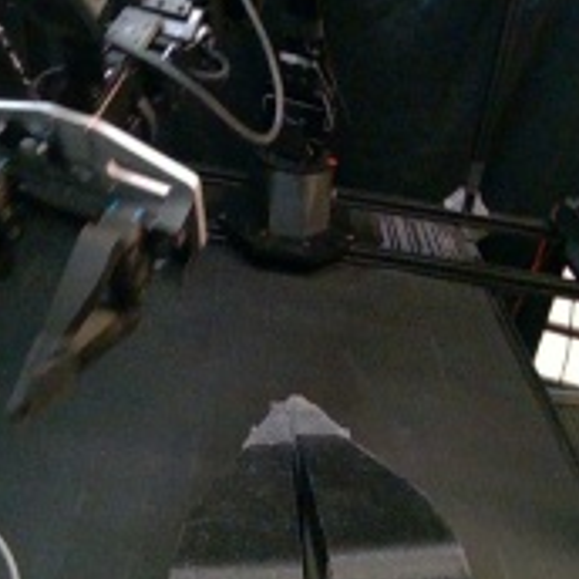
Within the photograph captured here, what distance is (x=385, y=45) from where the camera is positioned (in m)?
0.758

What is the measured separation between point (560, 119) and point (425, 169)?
19.4cm

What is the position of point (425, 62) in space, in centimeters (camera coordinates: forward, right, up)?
(76.3, 19.2, 24.0)

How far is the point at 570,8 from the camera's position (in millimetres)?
744

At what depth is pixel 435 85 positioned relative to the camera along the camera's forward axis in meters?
0.773

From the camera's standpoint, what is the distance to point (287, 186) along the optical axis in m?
0.627

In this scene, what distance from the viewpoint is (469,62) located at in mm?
761

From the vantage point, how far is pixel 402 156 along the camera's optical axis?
808 millimetres

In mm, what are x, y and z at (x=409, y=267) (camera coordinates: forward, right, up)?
(688, 153, 21)

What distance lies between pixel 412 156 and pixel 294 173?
0.263m

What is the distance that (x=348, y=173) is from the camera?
2.691 ft

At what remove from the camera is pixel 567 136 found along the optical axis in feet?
2.591

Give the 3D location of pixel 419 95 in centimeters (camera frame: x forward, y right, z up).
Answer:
(77.9, 18.7, 20.9)

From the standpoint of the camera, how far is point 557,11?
0.745 m
